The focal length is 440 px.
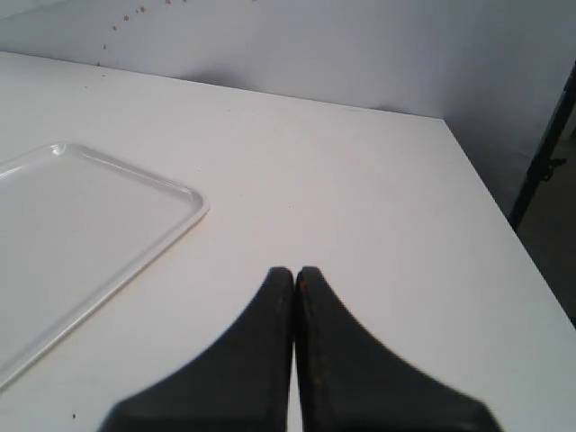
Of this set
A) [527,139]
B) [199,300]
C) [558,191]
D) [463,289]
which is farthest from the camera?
[558,191]

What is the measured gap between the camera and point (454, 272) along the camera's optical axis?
419 millimetres

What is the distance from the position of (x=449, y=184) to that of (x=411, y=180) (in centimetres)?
5.0

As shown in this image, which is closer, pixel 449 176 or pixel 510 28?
pixel 449 176

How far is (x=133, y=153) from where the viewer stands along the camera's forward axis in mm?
505

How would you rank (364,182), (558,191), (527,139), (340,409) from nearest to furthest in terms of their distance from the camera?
(340,409)
(364,182)
(527,139)
(558,191)

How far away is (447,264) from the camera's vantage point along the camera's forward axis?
0.43m

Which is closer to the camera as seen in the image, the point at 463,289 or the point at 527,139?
the point at 463,289

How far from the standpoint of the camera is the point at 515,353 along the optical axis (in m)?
0.35

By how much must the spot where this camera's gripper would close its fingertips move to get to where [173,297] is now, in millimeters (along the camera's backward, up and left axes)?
(-220, -43, 88)

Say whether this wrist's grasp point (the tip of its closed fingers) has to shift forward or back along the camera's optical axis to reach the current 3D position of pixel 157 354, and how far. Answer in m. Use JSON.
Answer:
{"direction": "forward", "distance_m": 0.178}

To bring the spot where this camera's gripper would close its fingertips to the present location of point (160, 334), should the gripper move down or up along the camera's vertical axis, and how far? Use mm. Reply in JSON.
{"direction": "down", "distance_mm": 62}

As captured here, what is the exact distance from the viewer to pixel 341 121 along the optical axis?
0.68 meters

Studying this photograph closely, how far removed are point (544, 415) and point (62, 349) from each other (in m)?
0.33

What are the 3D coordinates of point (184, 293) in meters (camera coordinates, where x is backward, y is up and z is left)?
(-0.345, -0.075, 0.079)

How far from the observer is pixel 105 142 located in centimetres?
51.6

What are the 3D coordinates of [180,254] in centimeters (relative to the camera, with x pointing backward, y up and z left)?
(-38.1, -4.9, 9.1)

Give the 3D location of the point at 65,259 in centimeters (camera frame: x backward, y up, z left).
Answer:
(-35.4, -4.9, 17.5)

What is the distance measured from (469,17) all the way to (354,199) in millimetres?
354

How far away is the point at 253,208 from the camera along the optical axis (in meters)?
0.45

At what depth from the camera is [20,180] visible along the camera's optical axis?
0.43 m

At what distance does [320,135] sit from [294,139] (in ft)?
0.15

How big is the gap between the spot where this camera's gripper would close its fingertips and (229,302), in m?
0.23

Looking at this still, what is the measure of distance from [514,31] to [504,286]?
41.9 cm

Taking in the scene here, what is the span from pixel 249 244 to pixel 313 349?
1.089ft

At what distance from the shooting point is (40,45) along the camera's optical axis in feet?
2.27
